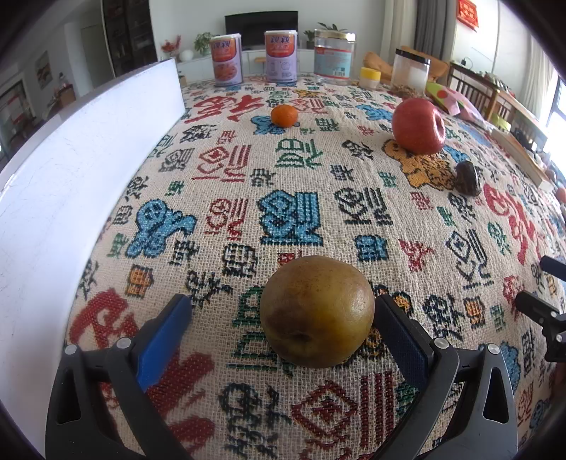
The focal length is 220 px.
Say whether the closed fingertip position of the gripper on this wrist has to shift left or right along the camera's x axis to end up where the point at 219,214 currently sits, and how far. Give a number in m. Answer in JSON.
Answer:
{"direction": "left", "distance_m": 0.043}

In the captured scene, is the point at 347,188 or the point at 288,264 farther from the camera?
the point at 347,188

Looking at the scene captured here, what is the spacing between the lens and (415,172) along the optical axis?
0.593 ft

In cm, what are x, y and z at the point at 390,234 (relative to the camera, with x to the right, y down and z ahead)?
(7.5, 0.0, 13.7)

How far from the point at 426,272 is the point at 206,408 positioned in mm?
151

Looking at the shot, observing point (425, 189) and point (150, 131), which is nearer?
point (425, 189)

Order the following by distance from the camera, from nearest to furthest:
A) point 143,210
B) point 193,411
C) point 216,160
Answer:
point 193,411 < point 143,210 < point 216,160

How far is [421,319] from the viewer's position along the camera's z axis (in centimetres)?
9.9

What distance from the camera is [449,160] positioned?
20.3cm

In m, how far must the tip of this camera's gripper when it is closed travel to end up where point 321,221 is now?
0.054

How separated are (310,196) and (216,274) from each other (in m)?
0.088

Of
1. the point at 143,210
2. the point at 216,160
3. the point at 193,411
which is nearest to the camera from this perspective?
the point at 193,411

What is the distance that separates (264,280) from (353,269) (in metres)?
0.053

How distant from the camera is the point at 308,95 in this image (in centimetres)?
31.3

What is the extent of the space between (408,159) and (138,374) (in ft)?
0.878

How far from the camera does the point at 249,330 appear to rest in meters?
0.104

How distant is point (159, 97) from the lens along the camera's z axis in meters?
0.205

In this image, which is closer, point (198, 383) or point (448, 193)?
point (198, 383)

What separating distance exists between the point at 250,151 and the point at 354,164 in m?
0.100

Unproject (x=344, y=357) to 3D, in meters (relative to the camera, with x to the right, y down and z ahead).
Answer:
(0.027, 0.052, 0.079)

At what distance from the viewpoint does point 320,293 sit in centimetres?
7.6

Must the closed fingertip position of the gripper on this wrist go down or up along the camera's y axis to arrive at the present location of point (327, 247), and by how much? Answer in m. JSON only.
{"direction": "up", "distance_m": 0.026}

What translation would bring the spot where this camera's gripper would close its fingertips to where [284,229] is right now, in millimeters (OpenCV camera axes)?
(3, -38, 12)

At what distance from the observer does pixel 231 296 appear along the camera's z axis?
0.378 feet

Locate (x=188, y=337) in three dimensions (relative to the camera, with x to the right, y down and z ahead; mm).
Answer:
(-49, 55, 100)

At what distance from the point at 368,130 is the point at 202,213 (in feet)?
0.715

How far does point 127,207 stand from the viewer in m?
0.161
